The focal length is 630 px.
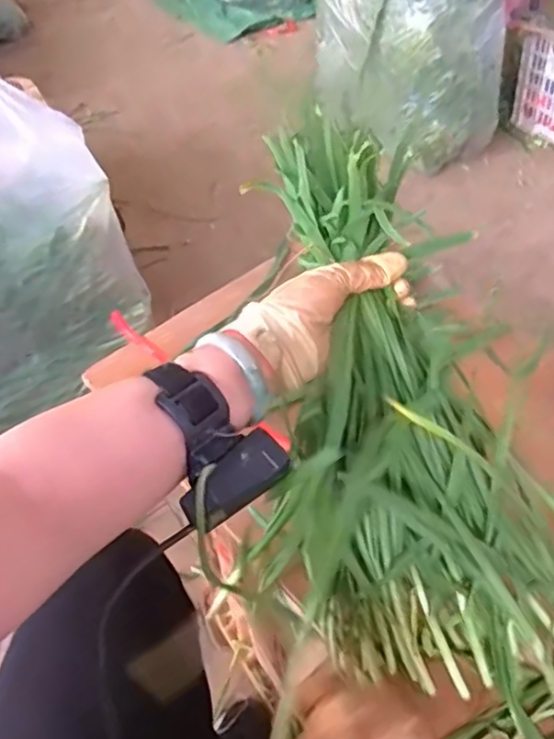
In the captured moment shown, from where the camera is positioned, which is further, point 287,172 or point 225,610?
point 225,610

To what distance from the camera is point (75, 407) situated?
36.8 cm

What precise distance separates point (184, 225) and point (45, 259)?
93.0 centimetres

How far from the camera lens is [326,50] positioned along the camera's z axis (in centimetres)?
186.3

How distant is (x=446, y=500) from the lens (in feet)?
1.398

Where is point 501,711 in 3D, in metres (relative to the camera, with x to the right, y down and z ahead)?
(0.161, 0.247, 0.445)

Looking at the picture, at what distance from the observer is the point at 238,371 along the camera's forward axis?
0.411 m

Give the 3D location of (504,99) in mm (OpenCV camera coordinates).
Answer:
(684, -810, 1882)

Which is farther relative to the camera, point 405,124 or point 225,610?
point 405,124

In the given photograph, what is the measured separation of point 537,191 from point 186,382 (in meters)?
1.540

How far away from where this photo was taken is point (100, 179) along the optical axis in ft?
2.854

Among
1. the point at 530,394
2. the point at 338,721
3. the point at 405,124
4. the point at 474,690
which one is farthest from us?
the point at 405,124

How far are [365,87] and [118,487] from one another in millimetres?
1579

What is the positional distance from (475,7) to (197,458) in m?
1.473

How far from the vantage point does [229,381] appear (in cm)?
40.3

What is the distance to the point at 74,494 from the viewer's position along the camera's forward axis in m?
0.336

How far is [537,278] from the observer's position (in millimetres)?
1386

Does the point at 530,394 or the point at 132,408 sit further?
the point at 530,394

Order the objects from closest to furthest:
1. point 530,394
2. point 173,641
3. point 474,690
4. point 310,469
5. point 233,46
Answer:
point 173,641, point 310,469, point 474,690, point 530,394, point 233,46

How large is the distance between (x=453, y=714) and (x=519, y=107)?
1774 mm

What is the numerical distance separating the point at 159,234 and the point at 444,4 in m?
0.883

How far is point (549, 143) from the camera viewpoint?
5.731 ft

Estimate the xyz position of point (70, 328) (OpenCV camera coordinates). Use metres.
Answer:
(-0.283, -0.056, 0.867)
